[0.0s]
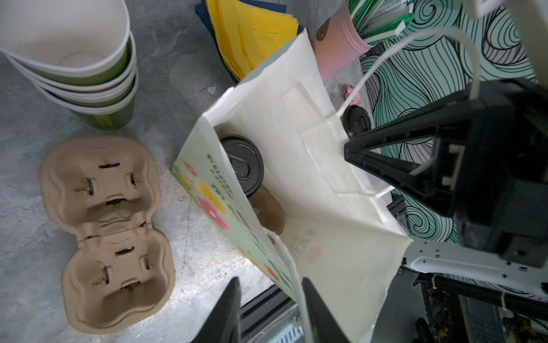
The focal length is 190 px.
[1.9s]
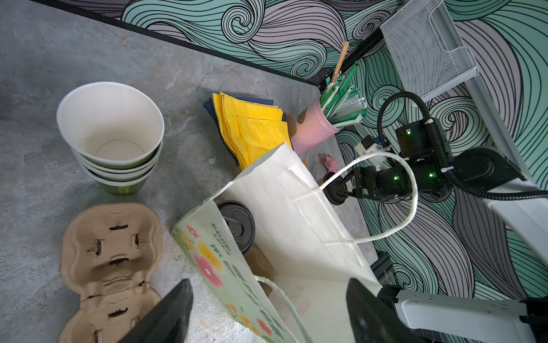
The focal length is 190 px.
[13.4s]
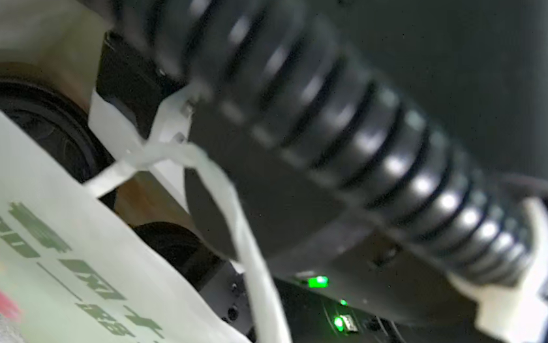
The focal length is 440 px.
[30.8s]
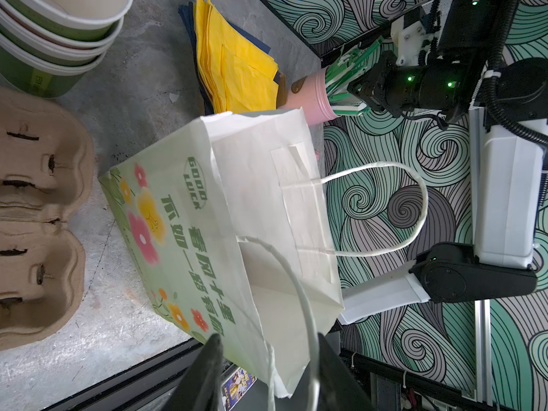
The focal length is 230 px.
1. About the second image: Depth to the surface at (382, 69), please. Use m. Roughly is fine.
0.73
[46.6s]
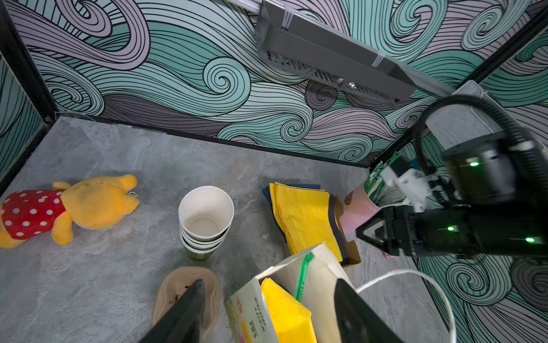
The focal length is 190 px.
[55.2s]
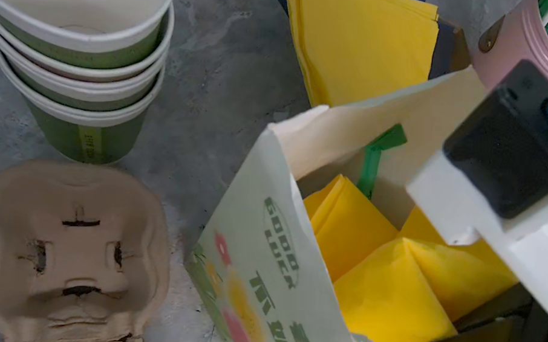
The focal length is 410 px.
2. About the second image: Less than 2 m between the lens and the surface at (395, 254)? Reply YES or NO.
YES
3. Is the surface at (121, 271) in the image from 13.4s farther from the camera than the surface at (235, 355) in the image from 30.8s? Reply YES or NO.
NO
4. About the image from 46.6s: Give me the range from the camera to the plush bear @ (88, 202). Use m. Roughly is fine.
0.36
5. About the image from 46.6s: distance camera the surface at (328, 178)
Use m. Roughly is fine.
0.77
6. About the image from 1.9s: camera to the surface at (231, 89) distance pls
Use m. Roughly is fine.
0.56
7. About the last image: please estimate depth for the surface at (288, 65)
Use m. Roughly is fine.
0.49
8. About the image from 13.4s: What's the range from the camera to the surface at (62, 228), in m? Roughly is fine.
0.12
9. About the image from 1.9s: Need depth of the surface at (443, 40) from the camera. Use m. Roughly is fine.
0.54
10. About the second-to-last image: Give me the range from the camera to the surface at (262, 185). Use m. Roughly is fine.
0.63
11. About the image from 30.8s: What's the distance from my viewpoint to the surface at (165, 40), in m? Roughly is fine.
0.39
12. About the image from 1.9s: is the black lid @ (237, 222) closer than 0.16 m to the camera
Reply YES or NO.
NO
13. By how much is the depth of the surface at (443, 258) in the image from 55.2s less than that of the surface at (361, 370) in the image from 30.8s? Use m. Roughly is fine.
0.65
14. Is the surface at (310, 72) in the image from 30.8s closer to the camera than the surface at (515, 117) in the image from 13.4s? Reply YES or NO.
NO
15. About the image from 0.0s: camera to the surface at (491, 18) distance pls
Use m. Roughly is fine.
0.48
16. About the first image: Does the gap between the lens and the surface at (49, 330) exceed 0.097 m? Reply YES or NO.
YES
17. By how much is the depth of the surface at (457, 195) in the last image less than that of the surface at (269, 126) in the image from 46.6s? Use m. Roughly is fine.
0.59
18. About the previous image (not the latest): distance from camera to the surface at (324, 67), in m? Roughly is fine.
0.40
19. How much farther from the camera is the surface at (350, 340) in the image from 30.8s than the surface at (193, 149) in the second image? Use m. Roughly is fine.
0.42
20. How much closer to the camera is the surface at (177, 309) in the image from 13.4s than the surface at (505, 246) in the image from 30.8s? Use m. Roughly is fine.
0.19
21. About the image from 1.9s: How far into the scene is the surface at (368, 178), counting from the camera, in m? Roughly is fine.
0.42
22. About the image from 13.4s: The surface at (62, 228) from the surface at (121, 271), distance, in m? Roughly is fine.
0.02
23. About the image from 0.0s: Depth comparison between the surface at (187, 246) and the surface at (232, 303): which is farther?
surface at (187, 246)
